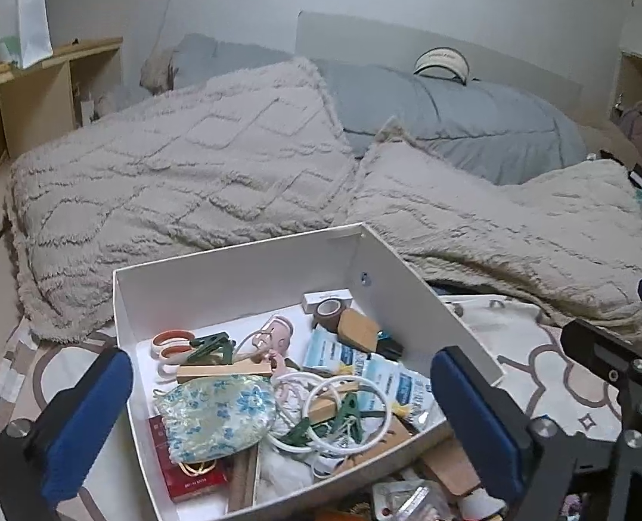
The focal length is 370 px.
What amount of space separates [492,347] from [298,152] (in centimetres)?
46.3

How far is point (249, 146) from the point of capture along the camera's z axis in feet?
1.99

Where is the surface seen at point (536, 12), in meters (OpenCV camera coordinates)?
(0.823, -0.874, 0.932)

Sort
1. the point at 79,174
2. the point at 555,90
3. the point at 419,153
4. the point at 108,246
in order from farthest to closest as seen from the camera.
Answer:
1. the point at 555,90
2. the point at 419,153
3. the point at 79,174
4. the point at 108,246

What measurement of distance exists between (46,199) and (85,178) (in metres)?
0.07

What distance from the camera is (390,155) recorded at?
755mm

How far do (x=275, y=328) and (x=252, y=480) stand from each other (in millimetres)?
176

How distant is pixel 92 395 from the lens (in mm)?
77

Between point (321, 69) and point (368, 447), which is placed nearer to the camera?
point (368, 447)

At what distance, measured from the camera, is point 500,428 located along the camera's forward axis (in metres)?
0.07

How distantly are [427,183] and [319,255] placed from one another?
32.6cm

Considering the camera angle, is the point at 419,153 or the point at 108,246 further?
the point at 419,153

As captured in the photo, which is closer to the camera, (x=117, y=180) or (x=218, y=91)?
(x=117, y=180)

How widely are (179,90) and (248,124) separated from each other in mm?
167

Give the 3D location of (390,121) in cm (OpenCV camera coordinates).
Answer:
(16.5, -31.8, 79.4)

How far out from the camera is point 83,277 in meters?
0.38

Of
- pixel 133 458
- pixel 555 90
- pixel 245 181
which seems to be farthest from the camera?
pixel 555 90

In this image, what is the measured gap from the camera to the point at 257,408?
0.931ft

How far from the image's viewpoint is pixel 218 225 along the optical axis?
1.745ft

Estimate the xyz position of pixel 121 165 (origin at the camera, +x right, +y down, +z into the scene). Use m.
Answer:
(-0.297, -0.143, 0.478)

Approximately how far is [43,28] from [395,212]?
75.4 cm

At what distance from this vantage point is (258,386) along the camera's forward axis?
0.30 m

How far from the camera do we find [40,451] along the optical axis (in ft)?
0.18
